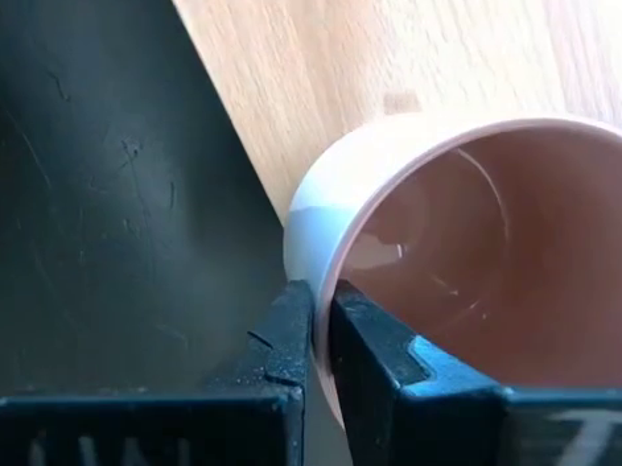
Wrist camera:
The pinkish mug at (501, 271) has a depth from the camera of 7 inches.
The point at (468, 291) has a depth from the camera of 7 inches.
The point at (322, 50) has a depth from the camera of 7 inches.
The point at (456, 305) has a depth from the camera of 7 inches.
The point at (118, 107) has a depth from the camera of 8 inches.
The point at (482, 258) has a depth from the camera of 7 inches.
